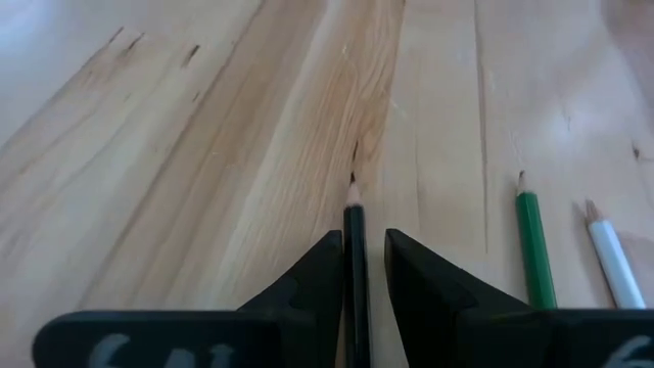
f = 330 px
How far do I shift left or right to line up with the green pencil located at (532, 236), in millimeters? 59 mm to the right
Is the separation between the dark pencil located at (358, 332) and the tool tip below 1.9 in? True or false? True
